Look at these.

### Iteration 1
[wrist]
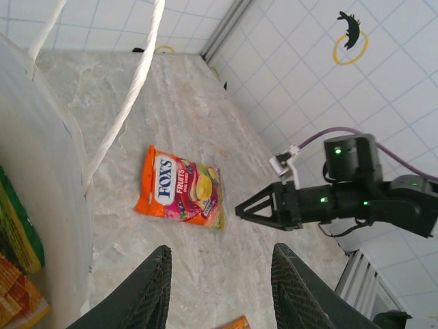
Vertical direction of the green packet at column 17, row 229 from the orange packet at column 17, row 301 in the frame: up
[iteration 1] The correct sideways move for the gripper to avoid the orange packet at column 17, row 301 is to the right.
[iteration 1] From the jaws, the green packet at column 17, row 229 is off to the left as seen in the photo.

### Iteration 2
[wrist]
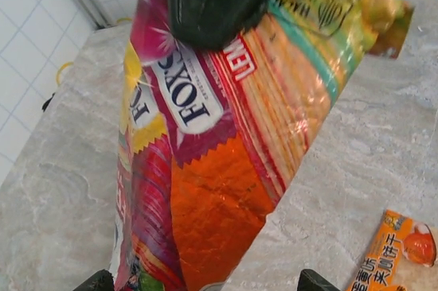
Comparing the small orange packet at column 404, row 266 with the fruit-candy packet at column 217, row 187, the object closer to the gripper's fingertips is the fruit-candy packet.
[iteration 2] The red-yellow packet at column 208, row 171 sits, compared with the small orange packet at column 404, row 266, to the left in the photo.
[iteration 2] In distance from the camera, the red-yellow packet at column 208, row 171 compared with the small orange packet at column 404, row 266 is closer.
